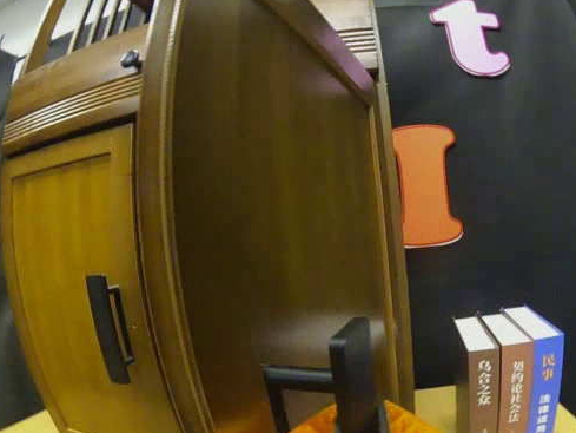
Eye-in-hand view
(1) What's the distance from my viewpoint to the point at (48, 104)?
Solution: It's about 0.453 m away.
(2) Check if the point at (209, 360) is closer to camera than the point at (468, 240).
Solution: yes
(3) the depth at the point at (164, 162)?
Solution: That's 0.117 m.
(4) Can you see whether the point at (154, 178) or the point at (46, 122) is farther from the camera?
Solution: The point at (46, 122), I'd say.
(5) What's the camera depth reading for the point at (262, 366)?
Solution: About 0.146 m from the camera.
